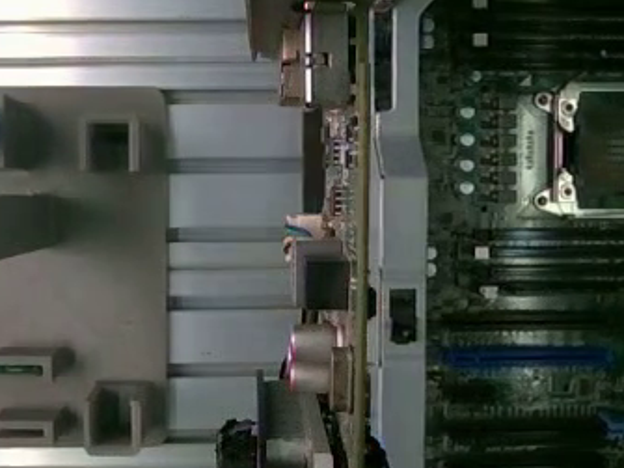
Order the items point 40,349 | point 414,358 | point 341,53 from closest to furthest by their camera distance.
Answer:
point 341,53 → point 414,358 → point 40,349

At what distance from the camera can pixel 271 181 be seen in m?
0.425

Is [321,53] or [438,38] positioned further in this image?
[438,38]

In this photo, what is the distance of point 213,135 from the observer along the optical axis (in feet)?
1.381

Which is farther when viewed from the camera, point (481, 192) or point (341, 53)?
point (481, 192)

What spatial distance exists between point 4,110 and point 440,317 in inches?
10.24

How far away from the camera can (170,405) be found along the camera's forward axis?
1.398 ft

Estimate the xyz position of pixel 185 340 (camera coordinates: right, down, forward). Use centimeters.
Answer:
(-7.4, 6.2, 42.6)

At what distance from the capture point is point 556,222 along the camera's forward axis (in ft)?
1.375

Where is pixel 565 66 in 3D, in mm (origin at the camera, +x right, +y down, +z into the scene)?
(139, -93, 414)

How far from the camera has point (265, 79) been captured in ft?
1.383

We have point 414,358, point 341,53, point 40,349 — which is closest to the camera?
point 341,53

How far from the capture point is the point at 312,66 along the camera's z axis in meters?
0.117

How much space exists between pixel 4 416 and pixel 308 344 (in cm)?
32.0

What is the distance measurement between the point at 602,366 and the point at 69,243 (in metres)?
0.311

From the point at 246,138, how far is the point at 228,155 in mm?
14

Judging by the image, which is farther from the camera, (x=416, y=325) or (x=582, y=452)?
(x=582, y=452)

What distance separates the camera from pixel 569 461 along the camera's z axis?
1.401 ft

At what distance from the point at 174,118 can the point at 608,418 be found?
0.988 ft

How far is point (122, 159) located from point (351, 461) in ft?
1.001

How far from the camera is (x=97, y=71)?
41.3 cm

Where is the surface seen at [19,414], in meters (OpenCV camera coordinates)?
(-0.164, 0.101, 0.399)

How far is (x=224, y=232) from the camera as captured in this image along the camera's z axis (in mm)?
425
